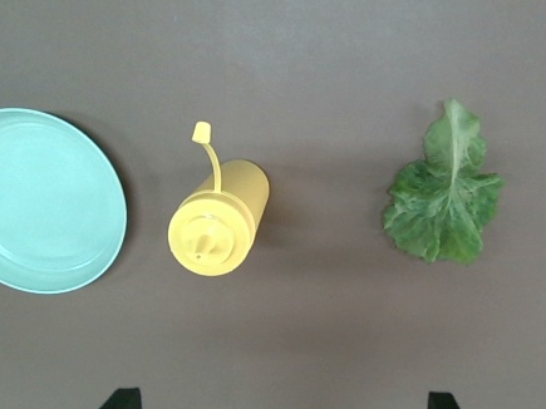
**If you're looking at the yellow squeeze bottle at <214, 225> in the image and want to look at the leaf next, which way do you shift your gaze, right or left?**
Right

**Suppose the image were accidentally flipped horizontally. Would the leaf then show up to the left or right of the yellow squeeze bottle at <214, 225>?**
Left

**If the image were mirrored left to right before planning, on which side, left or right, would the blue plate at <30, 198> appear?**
Right

